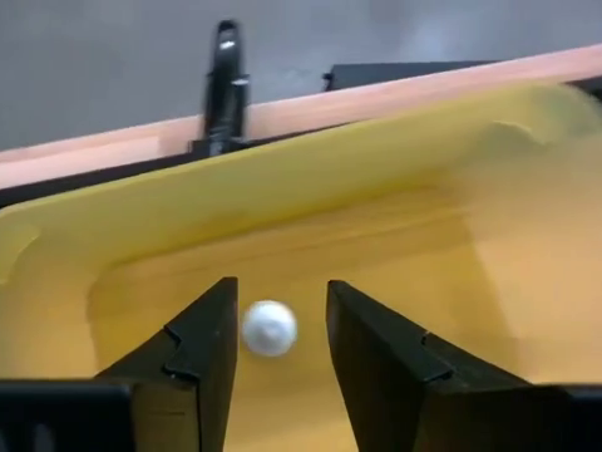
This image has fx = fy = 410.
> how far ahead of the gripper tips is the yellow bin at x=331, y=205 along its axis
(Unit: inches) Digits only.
3
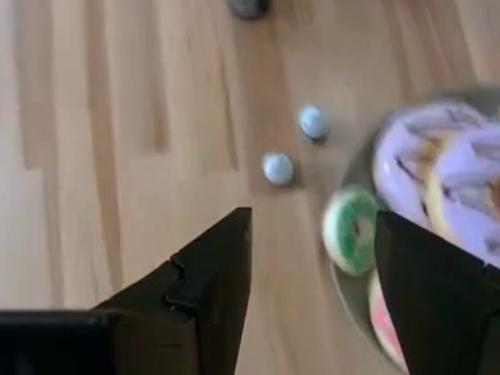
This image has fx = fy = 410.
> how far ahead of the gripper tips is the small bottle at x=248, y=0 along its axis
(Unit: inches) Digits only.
8
